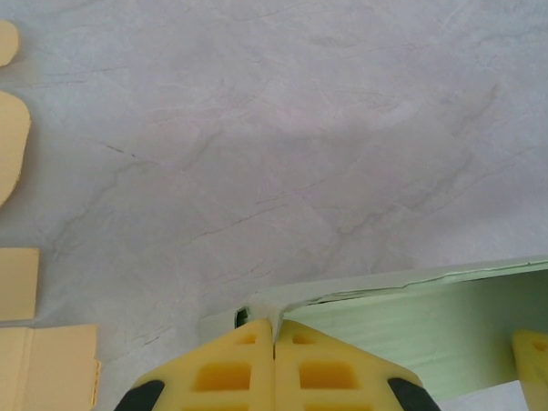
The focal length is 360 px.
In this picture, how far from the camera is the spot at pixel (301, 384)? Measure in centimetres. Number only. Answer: 6.8
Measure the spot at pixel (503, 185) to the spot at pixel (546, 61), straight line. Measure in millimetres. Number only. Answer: 188
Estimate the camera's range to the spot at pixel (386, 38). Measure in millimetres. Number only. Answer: 323
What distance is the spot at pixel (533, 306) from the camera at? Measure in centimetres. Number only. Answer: 13.9
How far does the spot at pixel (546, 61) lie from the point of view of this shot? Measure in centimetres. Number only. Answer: 38.6
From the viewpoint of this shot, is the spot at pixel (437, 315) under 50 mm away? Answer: no
